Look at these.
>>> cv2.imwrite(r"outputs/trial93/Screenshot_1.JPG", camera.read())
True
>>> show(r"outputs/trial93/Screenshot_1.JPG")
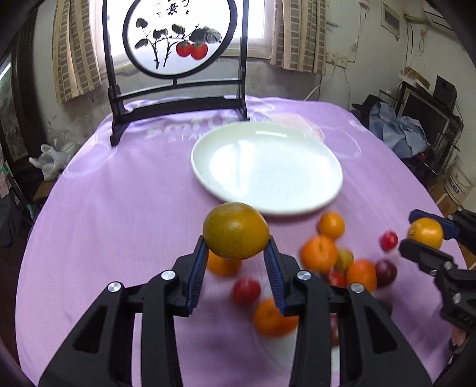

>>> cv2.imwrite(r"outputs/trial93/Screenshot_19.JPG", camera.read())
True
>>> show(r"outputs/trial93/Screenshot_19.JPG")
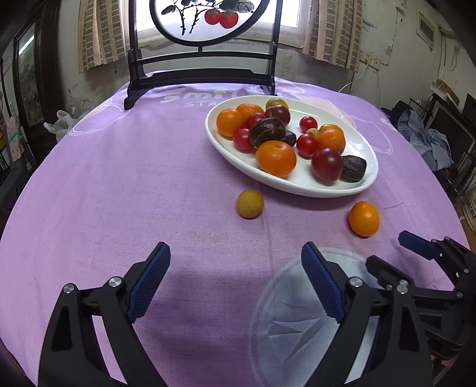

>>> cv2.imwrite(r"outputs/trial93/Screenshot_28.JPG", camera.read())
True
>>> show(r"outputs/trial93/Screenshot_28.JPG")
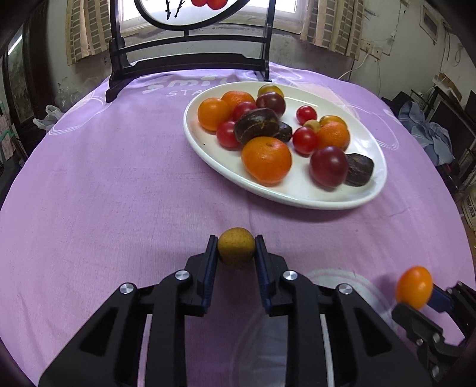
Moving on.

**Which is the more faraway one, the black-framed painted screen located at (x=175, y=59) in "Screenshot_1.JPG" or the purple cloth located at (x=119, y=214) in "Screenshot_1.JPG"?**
The black-framed painted screen.

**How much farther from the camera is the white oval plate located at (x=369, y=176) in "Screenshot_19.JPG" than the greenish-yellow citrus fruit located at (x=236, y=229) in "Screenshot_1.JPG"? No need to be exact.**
3 inches.

